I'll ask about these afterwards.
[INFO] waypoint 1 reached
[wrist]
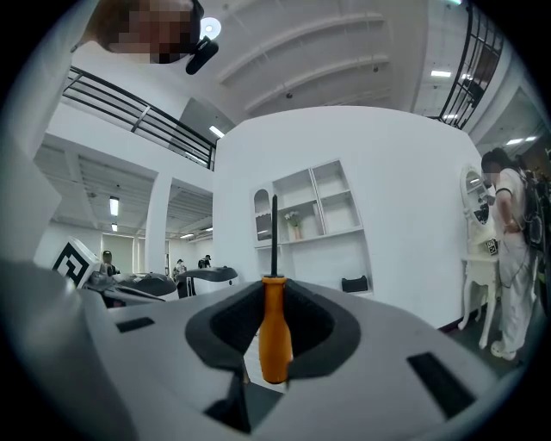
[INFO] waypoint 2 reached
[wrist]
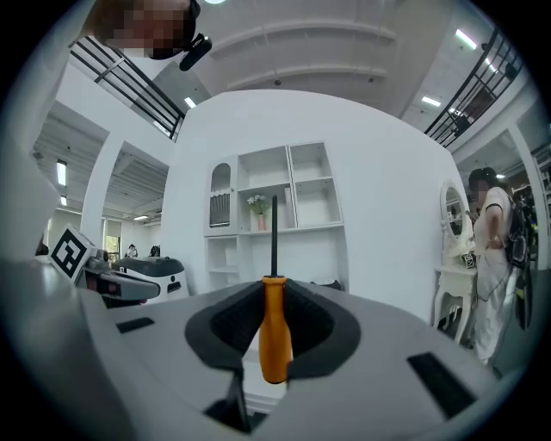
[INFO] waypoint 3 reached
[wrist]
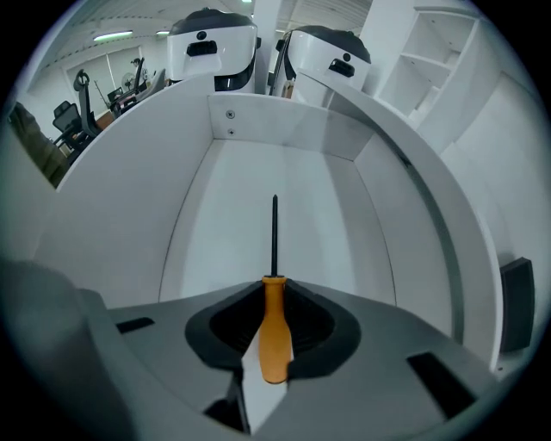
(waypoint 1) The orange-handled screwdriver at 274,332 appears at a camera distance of 0.09 m.
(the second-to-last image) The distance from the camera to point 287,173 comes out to 1.11 m.
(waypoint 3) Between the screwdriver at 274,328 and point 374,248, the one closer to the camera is the screwdriver at 274,328.
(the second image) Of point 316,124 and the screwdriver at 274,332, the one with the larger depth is point 316,124.
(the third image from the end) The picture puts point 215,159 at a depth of 2.38 m.
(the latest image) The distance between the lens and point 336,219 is 0.16 m.
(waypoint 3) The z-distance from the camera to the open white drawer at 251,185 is 0.17 m.
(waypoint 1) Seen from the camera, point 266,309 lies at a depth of 0.10 m.
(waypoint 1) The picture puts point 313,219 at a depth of 1.27 m.
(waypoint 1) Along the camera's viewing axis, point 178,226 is 4.50 m out.
